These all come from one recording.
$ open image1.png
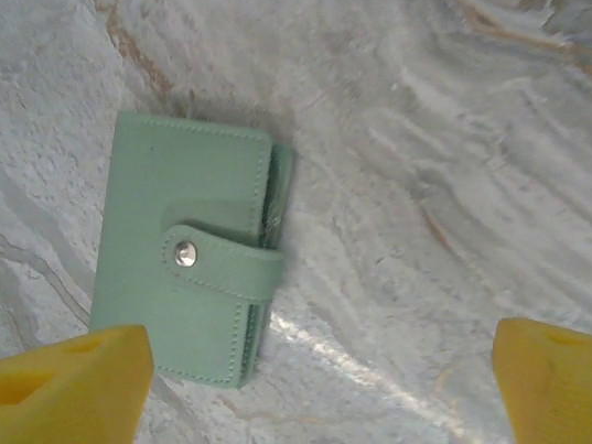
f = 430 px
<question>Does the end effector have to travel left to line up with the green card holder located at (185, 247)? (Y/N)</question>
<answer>Y</answer>
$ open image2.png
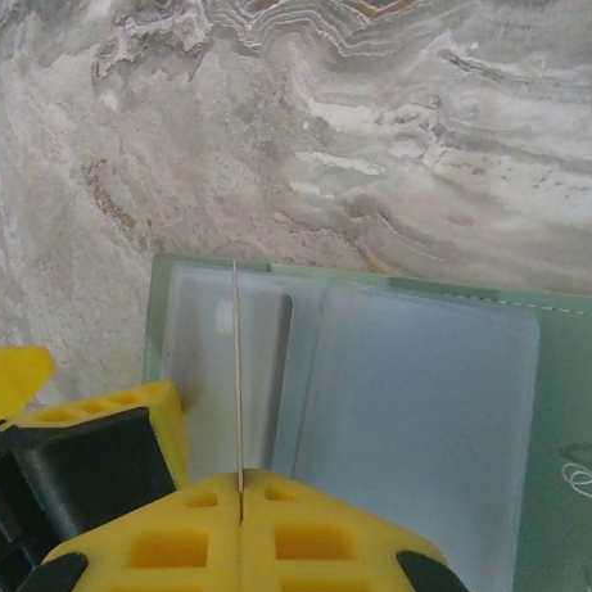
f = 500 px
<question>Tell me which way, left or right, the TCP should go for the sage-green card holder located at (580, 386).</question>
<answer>Right, judging by the image.</answer>
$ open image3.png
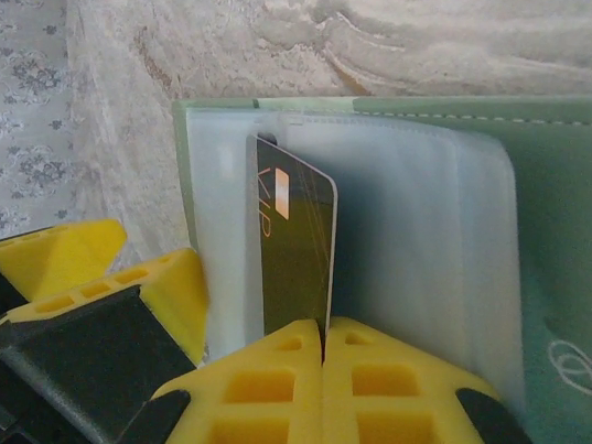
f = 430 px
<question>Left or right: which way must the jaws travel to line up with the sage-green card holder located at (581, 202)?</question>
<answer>Pretty sure it's right.</answer>
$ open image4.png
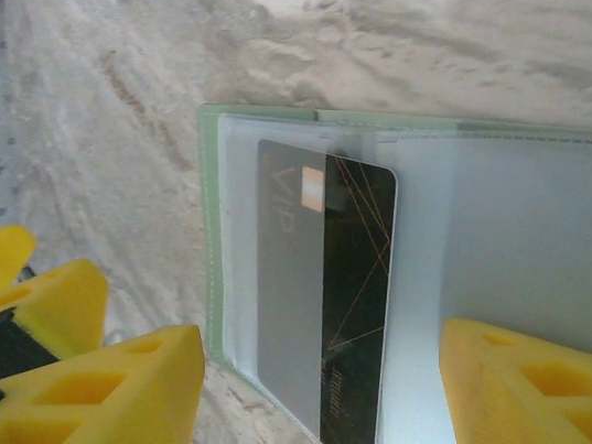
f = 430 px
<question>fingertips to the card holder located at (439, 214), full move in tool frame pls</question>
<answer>The move is 2.6 cm to the right, 2.4 cm up and 1.4 cm forward.</answer>
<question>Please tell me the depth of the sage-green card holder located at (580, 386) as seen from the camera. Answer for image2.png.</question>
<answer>That's 10.2 cm.</answer>
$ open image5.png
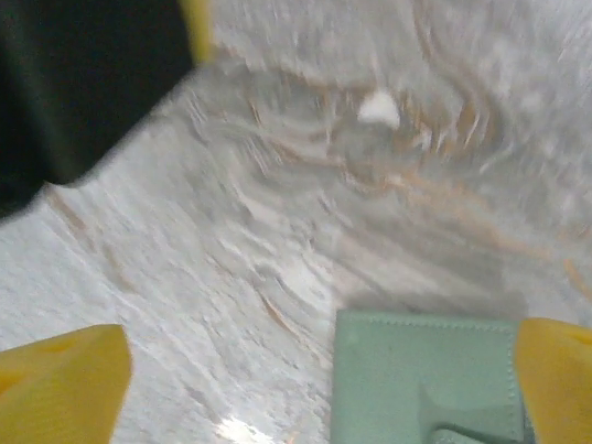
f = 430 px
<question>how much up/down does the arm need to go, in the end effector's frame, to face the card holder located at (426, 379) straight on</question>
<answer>Jog 8.2 cm down.</answer>
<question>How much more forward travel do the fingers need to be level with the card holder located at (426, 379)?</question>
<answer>About 5.8 cm, forward only.</answer>
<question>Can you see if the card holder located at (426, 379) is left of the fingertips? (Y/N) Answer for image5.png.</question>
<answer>N</answer>
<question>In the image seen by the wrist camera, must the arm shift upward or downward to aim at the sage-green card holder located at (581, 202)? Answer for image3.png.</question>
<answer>Go up.</answer>
